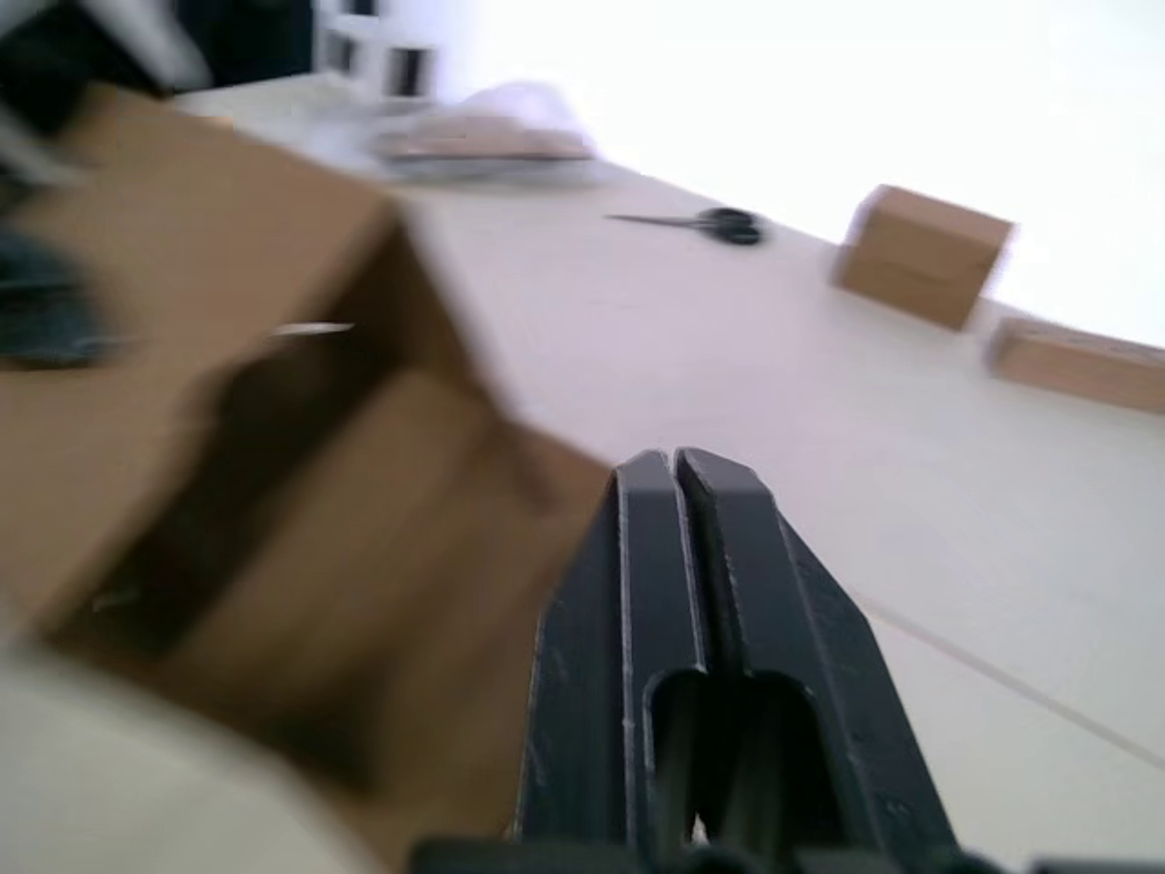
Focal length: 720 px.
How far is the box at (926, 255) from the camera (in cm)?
50.0
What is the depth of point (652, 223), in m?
0.596
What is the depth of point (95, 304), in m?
0.125
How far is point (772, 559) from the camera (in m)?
0.069
